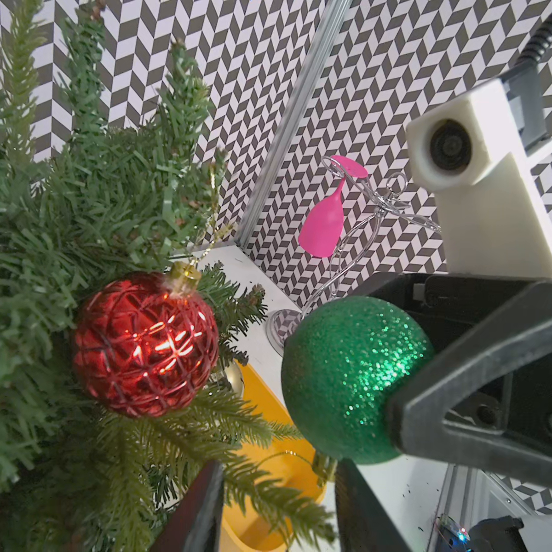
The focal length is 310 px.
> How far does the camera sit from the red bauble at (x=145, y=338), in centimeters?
10.4 cm
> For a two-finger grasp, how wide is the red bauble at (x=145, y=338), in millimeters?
50 mm
